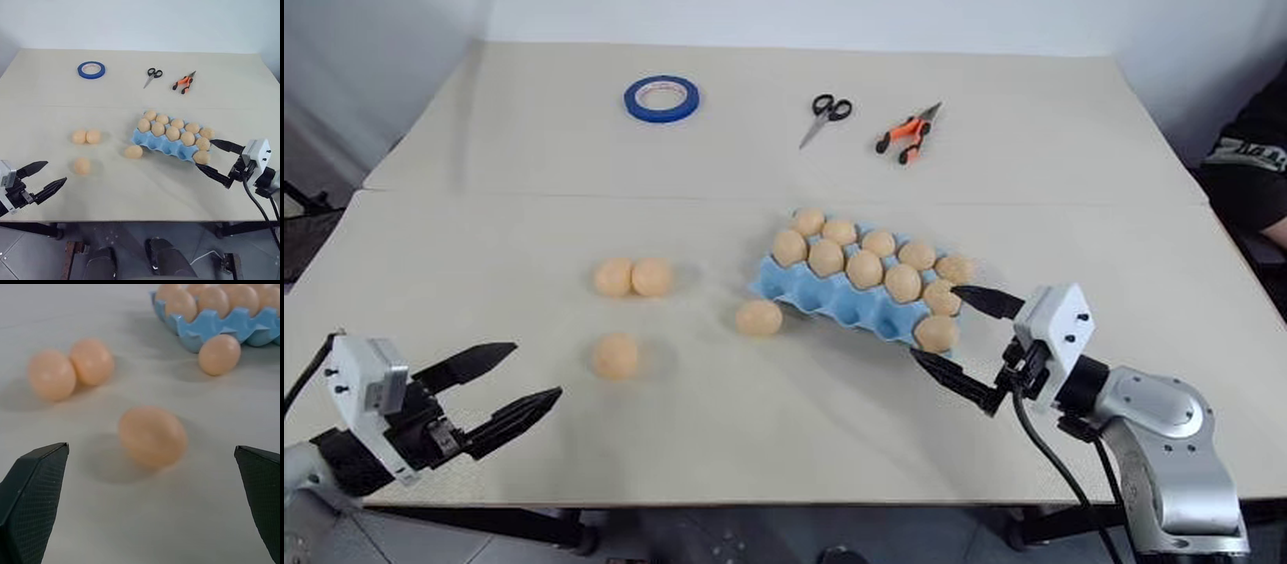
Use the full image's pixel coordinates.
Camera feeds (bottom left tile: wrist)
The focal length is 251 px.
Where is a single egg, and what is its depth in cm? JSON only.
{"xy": [152, 436], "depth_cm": 14.8}
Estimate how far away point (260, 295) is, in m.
0.324
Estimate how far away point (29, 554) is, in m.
0.067
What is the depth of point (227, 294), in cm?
31.5
